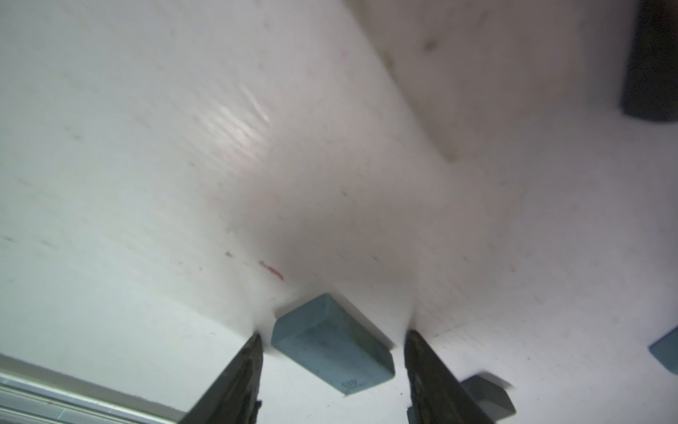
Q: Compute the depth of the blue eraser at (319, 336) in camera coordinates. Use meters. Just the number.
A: 0.078
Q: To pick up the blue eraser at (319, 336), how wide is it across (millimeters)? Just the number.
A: 25
